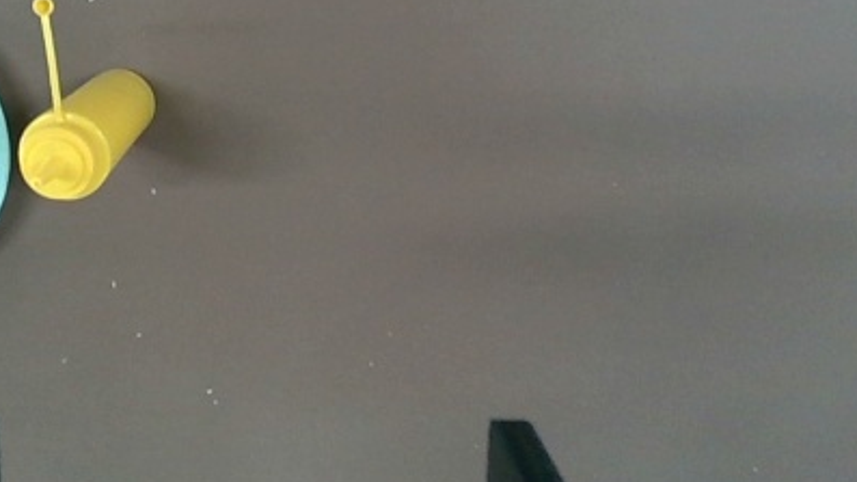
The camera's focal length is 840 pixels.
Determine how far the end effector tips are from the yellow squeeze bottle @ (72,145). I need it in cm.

28.2 cm

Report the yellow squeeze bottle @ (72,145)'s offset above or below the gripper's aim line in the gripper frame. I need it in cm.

up by 2.3 cm

